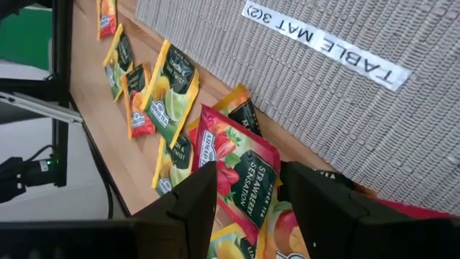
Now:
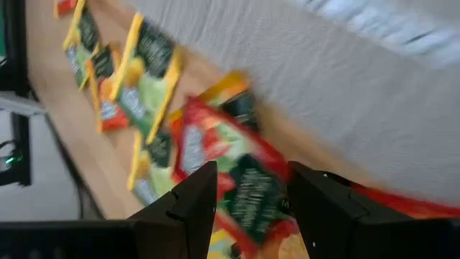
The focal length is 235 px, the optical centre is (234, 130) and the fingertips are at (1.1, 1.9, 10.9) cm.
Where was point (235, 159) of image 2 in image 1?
[240, 156]
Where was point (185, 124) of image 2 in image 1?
[201, 129]
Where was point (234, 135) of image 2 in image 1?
[240, 136]
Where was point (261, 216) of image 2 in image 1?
[263, 203]
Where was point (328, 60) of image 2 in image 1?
[314, 80]
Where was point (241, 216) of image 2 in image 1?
[245, 204]
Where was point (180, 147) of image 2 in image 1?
[196, 150]
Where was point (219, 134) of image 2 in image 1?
[228, 136]
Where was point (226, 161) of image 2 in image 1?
[232, 158]
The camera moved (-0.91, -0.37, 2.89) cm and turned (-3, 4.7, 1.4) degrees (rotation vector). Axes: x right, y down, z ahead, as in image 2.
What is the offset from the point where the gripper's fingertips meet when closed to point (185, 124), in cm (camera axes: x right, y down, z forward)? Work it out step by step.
Same point in image 1: (201, 129)
Lens distortion: small
With the camera's turn undone = (201, 129) rotated by (3, -4.7, -1.4) degrees = (181, 118)
Disparity in y = 118 - 124 = -6 px, too small to triangulate
Depth by eye ≈ 14.5 cm
Right of the camera = (x - centre x) × depth / focal length = (185 - 234) × 14.5 / 235 = -3.0 cm
Down from the camera = (y - centre y) × depth / focal length = (124 - 130) × 14.5 / 235 = -0.4 cm
From the fingertips = (right, down, depth) - fingertips = (-3.0, -0.4, 14.5) - (1.1, 1.9, 10.9) = (-4.1, -2.3, 3.6) cm
Between the fingers? no
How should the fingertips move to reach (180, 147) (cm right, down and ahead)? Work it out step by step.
Same point in image 1: (196, 150)
Lens distortion: small
With the camera's turn undone = (196, 150) rotated by (3, -4.7, -1.4) degrees = (176, 139)
Disparity in y = 139 - 147 = -8 px, too small to triangulate
Depth by eye ≈ 15.3 cm
Right of the camera = (x - centre x) × depth / focal length = (180 - 234) × 15.3 / 235 = -3.5 cm
Down from the camera = (y - centre y) × depth / focal length = (147 - 130) × 15.3 / 235 = 1.1 cm
From the fingertips = (right, down, depth) - fingertips = (-3.5, 1.1, 15.3) - (1.1, 1.9, 10.9) = (-4.6, -0.8, 4.4) cm
Between the fingers? no
